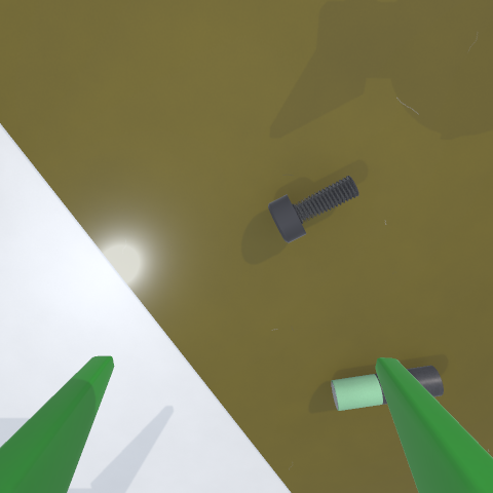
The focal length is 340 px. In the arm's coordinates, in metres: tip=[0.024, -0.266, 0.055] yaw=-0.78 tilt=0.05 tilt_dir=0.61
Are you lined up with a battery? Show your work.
Battery: at (372, 391)
Spot straight below the gripper: (245, 237)
Offset right in the picture ≈ 0.079 m
Offset up in the picture ≈ -0.094 m
Picture right, in the arm's axes = (cos(yaw), sin(yaw)) = (cos(-0.78), sin(-0.78)) = (0.711, -0.703)
Picture up, in the arm's axes = (-sin(yaw), cos(yaw)) = (0.703, 0.711)
Move = offset right · picture right + offset up · picture up = 0.079 · (0.711, -0.703) + (-0.094) · (0.703, 0.711) = (-0.010, -0.122) m
New position = tip + move = (0.024, -0.266) + (-0.010, -0.122) = (0.014, -0.388) m
Distance to move = √((-0.010)² + (-0.122)²) = 0.122 m
Lined up (within 0.02 m)? 0.122 ≥ 0.02, so no
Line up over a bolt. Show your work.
Bolt: at (309, 207)
Spot straight below the gripper: (245, 237)
Offset right in the picture ≈ 0.032 m
Offset up in the picture ≈ 0.020 m
Picture right, in the arm's axes = (cos(yaw), sin(yaw)) = (cos(-0.78), sin(-0.78)) = (0.711, -0.703)
Picture up, in the arm's axes = (-sin(yaw), cos(yaw)) = (0.703, 0.711)
Move = offset right · picture right + offset up · picture up = 0.032 · (0.711, -0.703) + 0.020 · (0.703, 0.711) = (0.037, -0.008) m
New position = tip + move = (0.024, -0.266) + (0.037, -0.008) = (0.061, -0.274) m
Distance to move = √(0.037² + (-0.008)²) = 0.038 m
Already lined up (within 0.02 m)? 0.038 ≥ 0.02, so no
